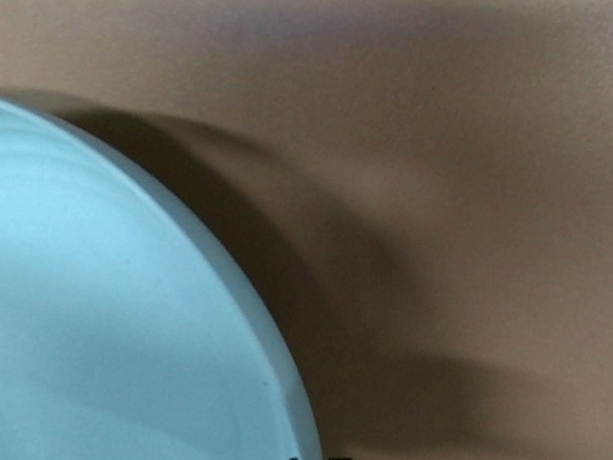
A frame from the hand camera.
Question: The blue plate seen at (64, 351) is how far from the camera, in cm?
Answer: The blue plate seen at (64, 351) sits about 19.8 cm away.

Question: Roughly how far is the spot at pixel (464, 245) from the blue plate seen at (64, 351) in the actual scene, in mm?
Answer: Estimated: 139 mm.

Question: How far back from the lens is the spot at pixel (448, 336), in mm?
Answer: Estimated at 154 mm.

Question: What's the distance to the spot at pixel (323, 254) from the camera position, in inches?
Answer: It's 6.2 in away.

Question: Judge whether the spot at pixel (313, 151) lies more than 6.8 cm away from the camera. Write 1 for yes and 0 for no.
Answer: 1

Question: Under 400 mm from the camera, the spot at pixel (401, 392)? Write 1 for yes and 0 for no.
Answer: 1

